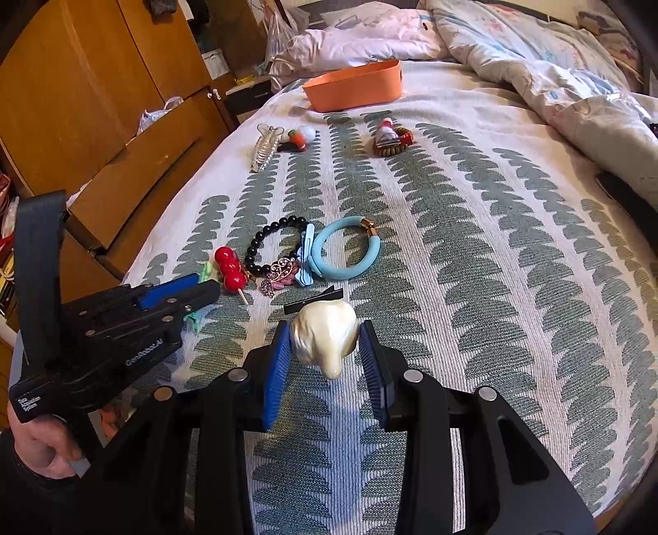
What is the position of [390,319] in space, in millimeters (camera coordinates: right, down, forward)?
(43, 35, 158)

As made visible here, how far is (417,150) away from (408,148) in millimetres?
19

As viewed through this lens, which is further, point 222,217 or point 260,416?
point 222,217

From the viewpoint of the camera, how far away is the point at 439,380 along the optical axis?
0.12m

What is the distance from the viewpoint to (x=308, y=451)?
0.380ft

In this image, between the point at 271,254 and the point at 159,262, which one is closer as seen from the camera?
the point at 271,254

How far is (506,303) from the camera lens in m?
0.13

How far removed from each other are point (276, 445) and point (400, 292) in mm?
127

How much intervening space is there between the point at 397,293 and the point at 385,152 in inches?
7.53

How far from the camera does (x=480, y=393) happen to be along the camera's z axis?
63mm

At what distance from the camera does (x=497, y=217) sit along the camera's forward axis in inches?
6.51

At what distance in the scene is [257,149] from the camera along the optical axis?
350mm

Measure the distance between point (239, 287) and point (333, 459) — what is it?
15.0cm

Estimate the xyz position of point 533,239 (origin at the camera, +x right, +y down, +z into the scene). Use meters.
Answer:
(0.159, -0.019, 0.145)

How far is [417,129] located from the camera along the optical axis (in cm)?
29.1

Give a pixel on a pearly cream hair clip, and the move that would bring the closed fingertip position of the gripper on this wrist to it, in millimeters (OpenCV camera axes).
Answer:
[325,334], offset (-1, -6, -21)

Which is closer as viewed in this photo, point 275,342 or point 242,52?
point 275,342

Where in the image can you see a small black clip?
[295, 306]

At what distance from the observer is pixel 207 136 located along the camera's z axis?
1127 millimetres
